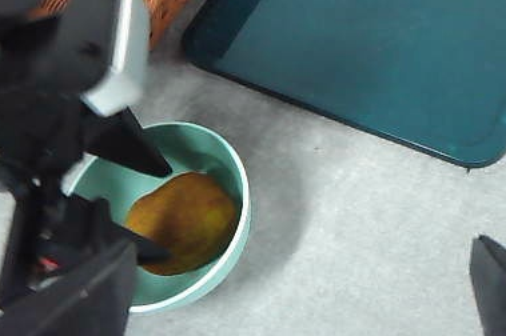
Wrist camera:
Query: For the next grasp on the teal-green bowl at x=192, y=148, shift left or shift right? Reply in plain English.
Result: In the photo, the teal-green bowl at x=192, y=148 is found to the left of the gripper.
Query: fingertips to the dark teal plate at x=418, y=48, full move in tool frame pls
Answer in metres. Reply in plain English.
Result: In the end effector's own frame, reaching the dark teal plate at x=418, y=48 takes a move of 0.085 meters to the right, 0.044 meters down and 0.327 meters forward.
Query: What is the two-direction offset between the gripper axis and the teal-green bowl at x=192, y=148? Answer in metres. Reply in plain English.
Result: To center the teal-green bowl at x=192, y=148 on the tool axis, the gripper moves 0.073 meters to the left and 0.093 meters down.
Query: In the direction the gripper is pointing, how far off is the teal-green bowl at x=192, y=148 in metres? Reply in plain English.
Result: The axial distance from the jaws to the teal-green bowl at x=192, y=148 is 0.257 meters.
